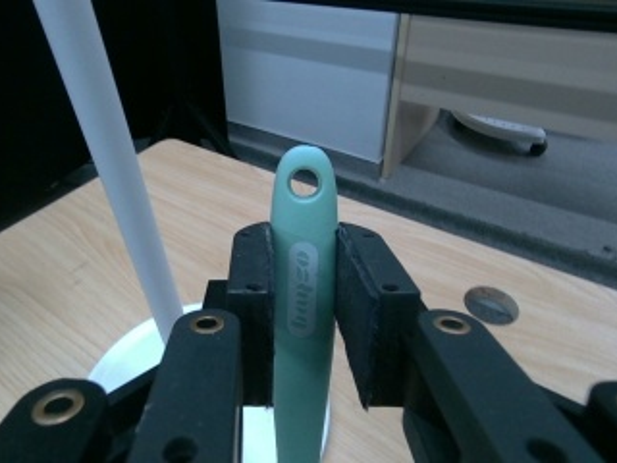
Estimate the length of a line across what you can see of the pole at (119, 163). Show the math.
Actual span ~ 1.9 cm
Edge pixels: (96, 172), (136, 158)
Span in the image = sqrt((136 - 96)**2 + (172 - 158)**2) = 42 px
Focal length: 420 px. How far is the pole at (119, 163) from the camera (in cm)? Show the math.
Depth = focal length * actual span / span in the image = 420 * 1.9 / 42 = 19.0 cm
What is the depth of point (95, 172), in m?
1.77
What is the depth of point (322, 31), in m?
1.43
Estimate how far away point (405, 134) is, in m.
1.64
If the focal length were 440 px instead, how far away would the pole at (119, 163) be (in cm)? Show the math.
Depth = focal length * actual span / span in the image = 440 * 1.9 / 42 = 19.9 cm
